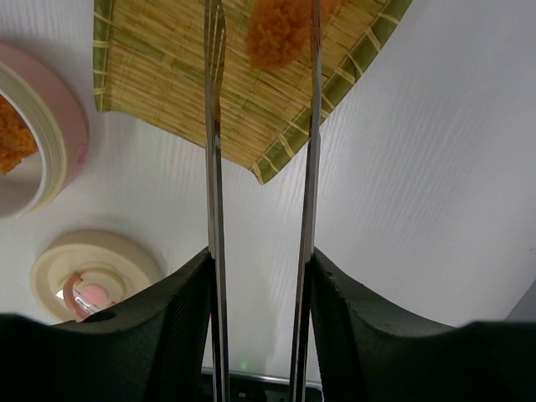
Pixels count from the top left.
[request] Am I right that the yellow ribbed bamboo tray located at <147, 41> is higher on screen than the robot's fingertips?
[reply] yes
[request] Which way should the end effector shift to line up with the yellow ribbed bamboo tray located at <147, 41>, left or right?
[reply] left
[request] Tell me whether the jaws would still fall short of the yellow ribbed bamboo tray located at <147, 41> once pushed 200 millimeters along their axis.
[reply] no
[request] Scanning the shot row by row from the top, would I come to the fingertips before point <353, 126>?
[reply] no
